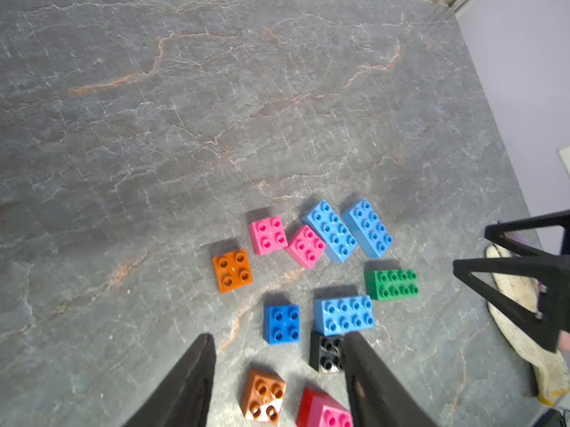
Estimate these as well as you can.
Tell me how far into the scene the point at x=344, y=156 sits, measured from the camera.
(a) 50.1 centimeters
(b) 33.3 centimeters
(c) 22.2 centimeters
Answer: b
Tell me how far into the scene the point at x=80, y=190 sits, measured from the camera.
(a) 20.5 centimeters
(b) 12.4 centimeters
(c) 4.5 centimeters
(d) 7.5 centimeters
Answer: a
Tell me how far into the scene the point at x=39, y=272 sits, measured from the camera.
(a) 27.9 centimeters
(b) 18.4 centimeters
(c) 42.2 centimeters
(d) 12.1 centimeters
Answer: b
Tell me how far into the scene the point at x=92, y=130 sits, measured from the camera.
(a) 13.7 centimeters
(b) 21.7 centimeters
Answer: b
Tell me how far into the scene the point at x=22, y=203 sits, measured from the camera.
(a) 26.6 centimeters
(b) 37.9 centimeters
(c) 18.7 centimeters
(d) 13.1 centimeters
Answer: c
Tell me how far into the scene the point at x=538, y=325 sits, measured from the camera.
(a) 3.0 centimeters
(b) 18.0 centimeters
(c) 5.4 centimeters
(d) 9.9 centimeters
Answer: b
